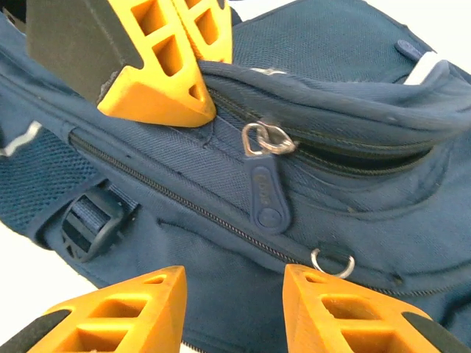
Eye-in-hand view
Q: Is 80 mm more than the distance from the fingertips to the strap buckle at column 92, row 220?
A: No
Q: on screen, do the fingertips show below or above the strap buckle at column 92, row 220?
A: Below
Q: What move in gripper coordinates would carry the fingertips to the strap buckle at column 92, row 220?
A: Left by 78 mm, down by 21 mm, forward by 59 mm
